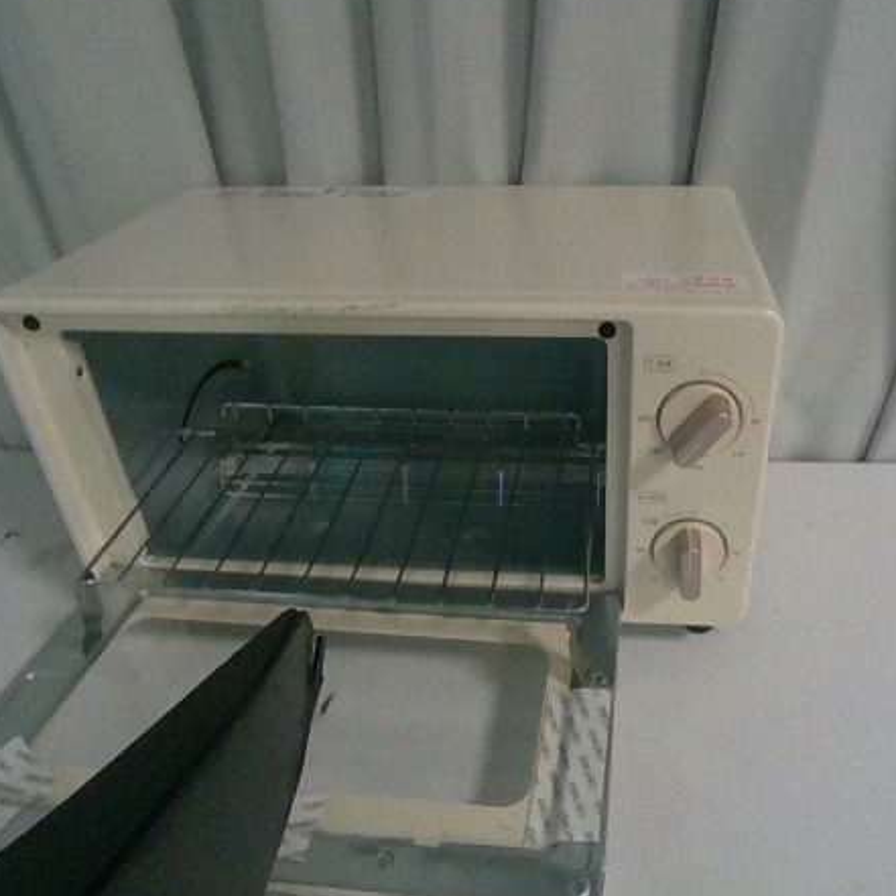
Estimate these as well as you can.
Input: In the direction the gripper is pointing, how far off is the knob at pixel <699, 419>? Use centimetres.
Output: 22.9
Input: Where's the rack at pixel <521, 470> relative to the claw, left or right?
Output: left
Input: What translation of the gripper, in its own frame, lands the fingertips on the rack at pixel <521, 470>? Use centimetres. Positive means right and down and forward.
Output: [-2.3, 21.3, 36.8]
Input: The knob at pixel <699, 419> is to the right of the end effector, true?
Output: Yes.
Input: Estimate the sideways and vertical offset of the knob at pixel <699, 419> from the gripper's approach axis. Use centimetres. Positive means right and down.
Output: [5.9, 9.9]
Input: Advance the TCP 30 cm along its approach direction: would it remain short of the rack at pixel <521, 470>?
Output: Yes.
